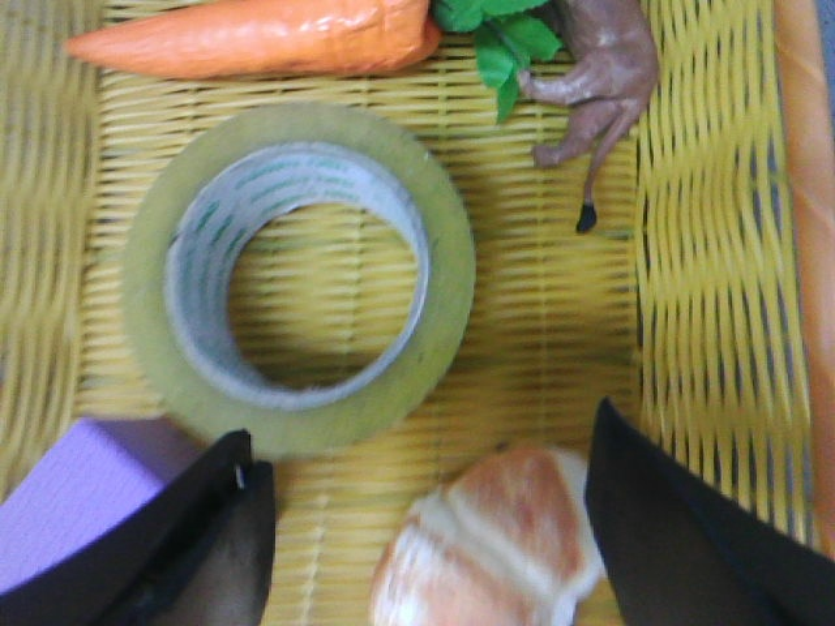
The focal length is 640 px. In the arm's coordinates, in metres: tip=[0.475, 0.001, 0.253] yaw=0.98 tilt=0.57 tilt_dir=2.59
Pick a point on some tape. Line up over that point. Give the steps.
Tape: pixel (296, 273)
Going straight down, the gripper lands at: (436, 455)
Gap right in the image ~ -0.054 m
Gap up in the image ~ 0.071 m
Image right, in the arm's axes = (cos(yaw), sin(yaw)) = (cos(0.98), sin(0.98)) = (0.557, 0.830)
Image up, in the arm's axes = (-sin(yaw), cos(yaw)) = (-0.830, 0.557)
Move = gap right * image right + gap up * image up = -0.054 * (0.557, 0.830) + 0.071 * (-0.830, 0.557) = (-0.089, -0.005) m
Target = tip + move = (0.475, 0.001) + (-0.089, -0.005) = (0.386, -0.004) m
Length of the move = sqrt((-0.089)**2 + (-0.005)**2) = 0.089 m
Lined up before the move (within 0.02 m)? 0.089 >= 0.02, so no
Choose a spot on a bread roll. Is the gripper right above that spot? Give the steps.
Bread roll: pixel (491, 540)
Going straight down, the gripper lands at: (436, 455)
Gap right in the image ~ 0.015 m
Gap up in the image ~ -0.022 m
Image right, in the arm's axes = (cos(yaw), sin(yaw)) = (cos(0.98), sin(0.98)) = (0.557, 0.830)
Image up, in the arm's axes = (-sin(yaw), cos(yaw)) = (-0.830, 0.557)
Move = gap right * image right + gap up * image up = 0.015 * (0.557, 0.830) + (-0.022) * (-0.830, 0.557) = (0.027, 0.000) m
Target = tip + move = (0.475, 0.001) + (0.027, 0.000) = (0.502, 0.001) m
Length of the move = sqrt(0.027**2 + 0.000**2) = 0.027 m
Lined up (within 0.02 m)? 0.027 >= 0.02, so no
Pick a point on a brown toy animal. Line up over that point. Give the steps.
Brown toy animal: pixel (600, 80)
Going straight down, the gripper lands at: (436, 455)
Gap right in the image ~ 0.063 m
Gap up in the image ~ 0.134 m
Image right, in the arm's axes = (cos(yaw), sin(yaw)) = (cos(0.98), sin(0.98)) = (0.557, 0.830)
Image up, in the arm's axes = (-sin(yaw), cos(yaw)) = (-0.830, 0.557)
Move = gap right * image right + gap up * image up = 0.063 * (0.557, 0.830) + 0.134 * (-0.830, 0.557) = (-0.076, 0.127) m
Target = tip + move = (0.475, 0.001) + (-0.076, 0.127) = (0.399, 0.128) m
Length of the move = sqrt((-0.076)**2 + 0.127**2) = 0.148 m
Lined up before the move (within 0.02 m)? 0.148 >= 0.02, so no
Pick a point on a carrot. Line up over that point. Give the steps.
Carrot: pixel (255, 38)
Going straight down, the gripper lands at: (436, 455)
Gap right in the image ~ -0.063 m
Gap up in the image ~ 0.152 m
Image right, in the arm's axes = (cos(yaw), sin(yaw)) = (cos(0.98), sin(0.98)) = (0.557, 0.830)
Image up, in the arm's axes = (-sin(yaw), cos(yaw)) = (-0.830, 0.557)
Move = gap right * image right + gap up * image up = -0.063 * (0.557, 0.830) + 0.152 * (-0.830, 0.557) = (-0.161, 0.032) m
Target = tip + move = (0.475, 0.001) + (-0.161, 0.032) = (0.314, 0.033) m
Length of the move = sqrt((-0.161)**2 + 0.032**2) = 0.164 m
Lined up before the move (within 0.02 m)? 0.164 >= 0.02, so no
